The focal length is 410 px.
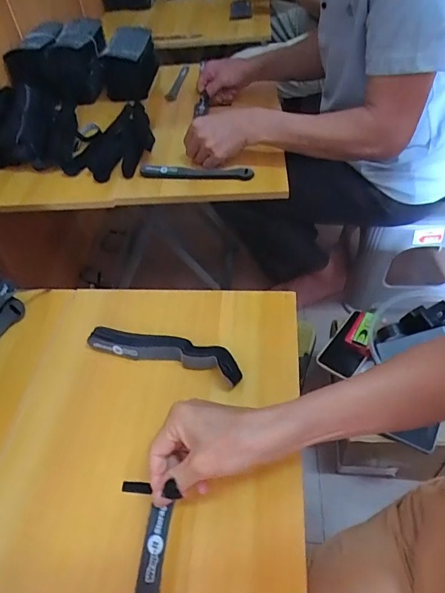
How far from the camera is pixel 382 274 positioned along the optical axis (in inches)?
44.92

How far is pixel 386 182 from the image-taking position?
0.786 meters

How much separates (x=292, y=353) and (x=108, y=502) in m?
0.254

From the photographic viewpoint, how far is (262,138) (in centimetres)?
67.8

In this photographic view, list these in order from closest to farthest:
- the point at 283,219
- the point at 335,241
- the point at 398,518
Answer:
the point at 398,518, the point at 283,219, the point at 335,241

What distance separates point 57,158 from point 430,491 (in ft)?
2.495

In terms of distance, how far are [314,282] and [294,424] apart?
87.7 cm

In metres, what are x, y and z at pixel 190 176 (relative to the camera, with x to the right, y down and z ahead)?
(-0.057, -0.212, 0.727)

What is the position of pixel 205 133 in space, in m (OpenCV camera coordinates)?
(-0.028, -0.277, 0.701)

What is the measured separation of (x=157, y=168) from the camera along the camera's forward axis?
28.65 inches

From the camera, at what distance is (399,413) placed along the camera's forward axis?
1.131 feet

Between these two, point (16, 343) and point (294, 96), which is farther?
point (294, 96)

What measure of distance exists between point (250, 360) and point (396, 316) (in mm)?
725

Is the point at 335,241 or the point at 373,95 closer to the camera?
the point at 373,95

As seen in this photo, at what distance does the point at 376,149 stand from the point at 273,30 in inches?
41.05

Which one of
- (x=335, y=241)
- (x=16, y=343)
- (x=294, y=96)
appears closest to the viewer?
(x=16, y=343)

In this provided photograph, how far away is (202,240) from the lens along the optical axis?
1.265m

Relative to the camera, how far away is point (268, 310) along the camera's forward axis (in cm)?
52.9

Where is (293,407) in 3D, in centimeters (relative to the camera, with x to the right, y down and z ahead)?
(5.6, 8.9, 33.1)

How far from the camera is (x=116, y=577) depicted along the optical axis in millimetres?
376

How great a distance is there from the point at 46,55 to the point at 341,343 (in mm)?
851

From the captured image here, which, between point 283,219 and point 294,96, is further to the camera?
point 294,96

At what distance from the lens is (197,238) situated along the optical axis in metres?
1.247
